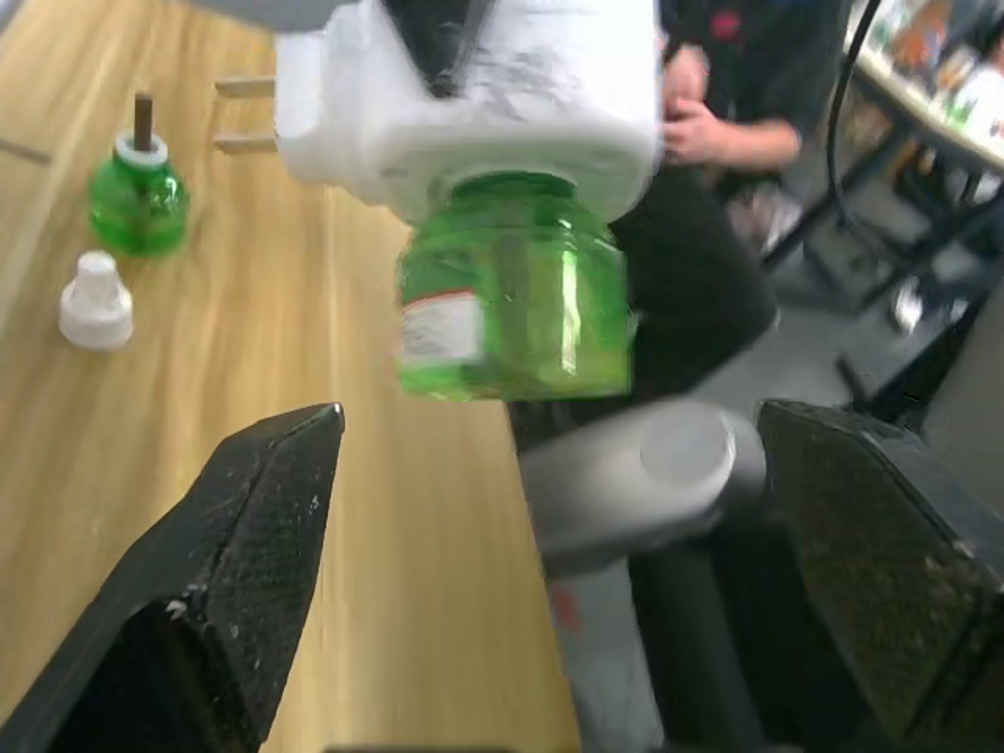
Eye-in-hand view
Question: Figure out the length of the small white cap.
Answer: 0.043 meters

Question: Depth estimate for the small white cap, please.
Answer: 0.263 meters

